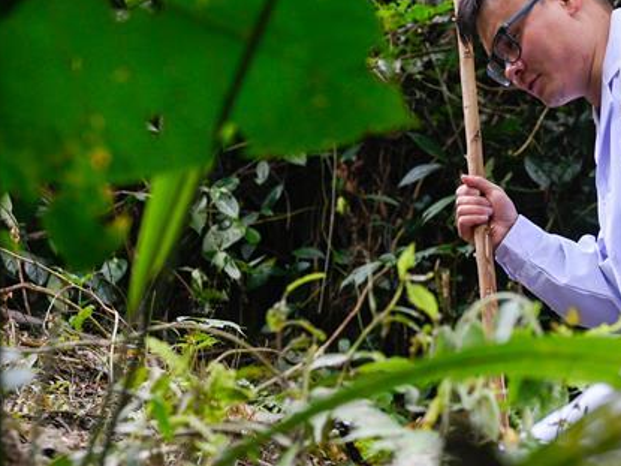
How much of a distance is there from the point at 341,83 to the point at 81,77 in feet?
0.44

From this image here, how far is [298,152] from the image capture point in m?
0.64

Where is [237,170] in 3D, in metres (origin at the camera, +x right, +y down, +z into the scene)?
(-0.24, -0.21, 3.92)

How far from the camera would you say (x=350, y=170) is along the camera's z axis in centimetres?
378

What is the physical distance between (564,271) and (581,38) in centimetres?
51

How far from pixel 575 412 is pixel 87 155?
575 millimetres

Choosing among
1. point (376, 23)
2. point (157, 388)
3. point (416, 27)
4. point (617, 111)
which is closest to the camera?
point (376, 23)

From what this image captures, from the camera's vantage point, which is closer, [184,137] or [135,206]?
[184,137]

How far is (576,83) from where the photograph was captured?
247 cm

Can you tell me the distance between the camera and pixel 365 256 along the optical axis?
146 inches

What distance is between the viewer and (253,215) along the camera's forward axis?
3743 millimetres

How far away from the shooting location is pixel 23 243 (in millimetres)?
2827

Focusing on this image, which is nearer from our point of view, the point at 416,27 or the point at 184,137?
the point at 184,137

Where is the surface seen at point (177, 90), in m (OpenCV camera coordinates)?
(-0.07, -0.07, 0.61)

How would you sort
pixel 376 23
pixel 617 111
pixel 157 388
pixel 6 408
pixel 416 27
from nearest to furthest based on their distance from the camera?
pixel 376 23, pixel 157 388, pixel 6 408, pixel 617 111, pixel 416 27

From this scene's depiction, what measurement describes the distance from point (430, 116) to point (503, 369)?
303 cm

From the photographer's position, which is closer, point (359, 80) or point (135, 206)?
point (359, 80)

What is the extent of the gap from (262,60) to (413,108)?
3.04m

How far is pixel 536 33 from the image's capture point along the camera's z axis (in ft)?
7.99

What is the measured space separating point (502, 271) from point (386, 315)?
2.69m

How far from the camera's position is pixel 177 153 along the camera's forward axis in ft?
2.02

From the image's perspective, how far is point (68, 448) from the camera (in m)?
1.05

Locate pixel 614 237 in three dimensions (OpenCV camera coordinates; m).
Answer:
(0.63, 0.01, 2.36)
